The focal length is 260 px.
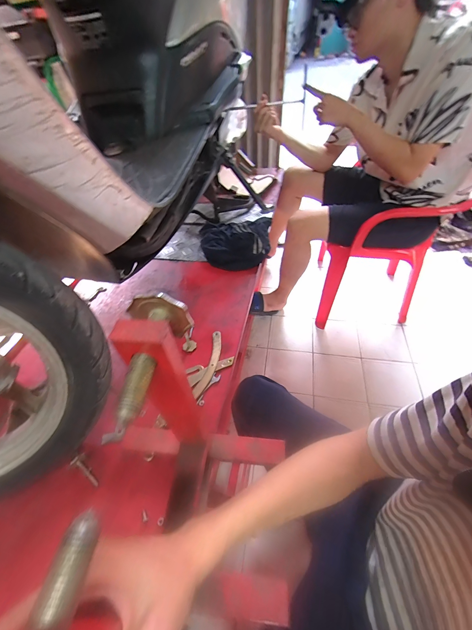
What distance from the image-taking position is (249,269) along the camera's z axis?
2.698ft

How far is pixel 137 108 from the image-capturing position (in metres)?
0.636

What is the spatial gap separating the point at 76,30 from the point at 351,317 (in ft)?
4.393

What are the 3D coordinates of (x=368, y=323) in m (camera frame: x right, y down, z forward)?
(0.647, 0.039, 1.275)

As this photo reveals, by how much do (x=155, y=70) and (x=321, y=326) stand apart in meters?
1.085

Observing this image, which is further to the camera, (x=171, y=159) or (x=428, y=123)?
(x=428, y=123)

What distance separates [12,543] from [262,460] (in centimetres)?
42.1

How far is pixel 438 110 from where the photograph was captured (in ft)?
2.242

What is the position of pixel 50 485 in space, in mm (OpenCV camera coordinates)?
(-323, 295, 452)

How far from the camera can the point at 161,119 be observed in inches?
25.23

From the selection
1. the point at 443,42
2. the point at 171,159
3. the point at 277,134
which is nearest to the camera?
the point at 171,159

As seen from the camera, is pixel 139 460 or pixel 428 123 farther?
pixel 428 123

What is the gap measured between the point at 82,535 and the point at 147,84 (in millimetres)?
807

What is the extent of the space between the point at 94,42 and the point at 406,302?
1436mm

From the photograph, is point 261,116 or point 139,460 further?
point 261,116

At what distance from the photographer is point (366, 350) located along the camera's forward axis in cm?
116.6

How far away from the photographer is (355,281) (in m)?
1.509

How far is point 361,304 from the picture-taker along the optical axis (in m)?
1.420

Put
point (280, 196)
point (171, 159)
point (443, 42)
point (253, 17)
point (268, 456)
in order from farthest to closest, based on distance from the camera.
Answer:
point (253, 17) > point (280, 196) > point (443, 42) > point (171, 159) > point (268, 456)

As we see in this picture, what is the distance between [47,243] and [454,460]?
675mm

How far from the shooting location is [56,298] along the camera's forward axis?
14.63 inches

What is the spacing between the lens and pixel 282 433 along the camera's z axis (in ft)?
1.720

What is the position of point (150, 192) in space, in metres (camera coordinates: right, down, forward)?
(-0.168, -0.240, 0.509)
